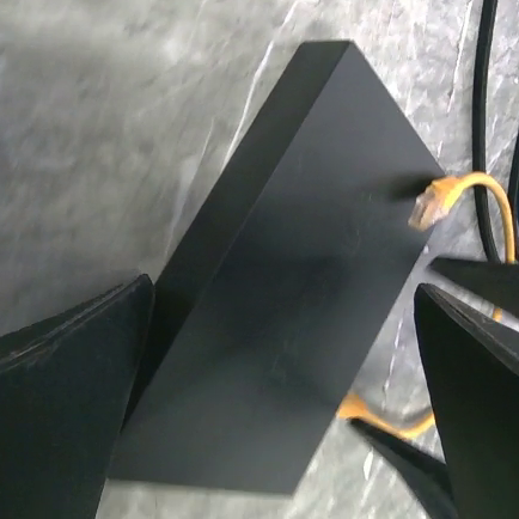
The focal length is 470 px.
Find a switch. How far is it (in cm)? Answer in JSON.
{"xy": [278, 304], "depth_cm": 16.4}
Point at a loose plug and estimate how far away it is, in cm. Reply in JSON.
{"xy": [434, 202], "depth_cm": 18.0}
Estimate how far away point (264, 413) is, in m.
0.175
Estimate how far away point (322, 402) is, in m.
0.198
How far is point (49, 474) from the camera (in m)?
0.090
